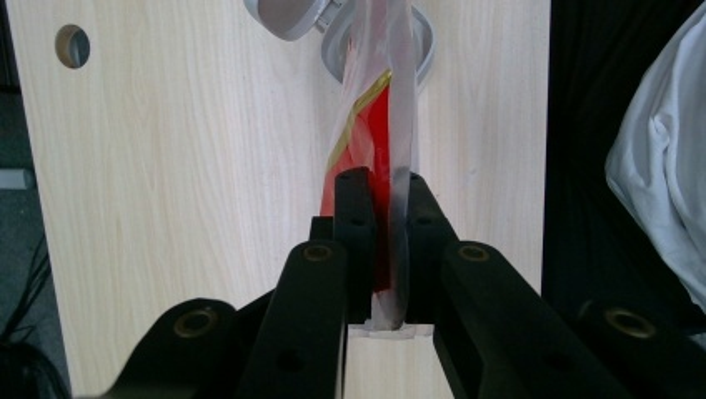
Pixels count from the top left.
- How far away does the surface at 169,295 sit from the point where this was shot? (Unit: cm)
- 44.5cm
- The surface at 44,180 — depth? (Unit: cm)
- 45.6cm
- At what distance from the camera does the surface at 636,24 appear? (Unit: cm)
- 37.3cm
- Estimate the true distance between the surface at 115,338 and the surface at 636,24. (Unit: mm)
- 717mm
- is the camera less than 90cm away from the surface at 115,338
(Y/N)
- Y
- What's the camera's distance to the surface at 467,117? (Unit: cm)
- 34.9cm
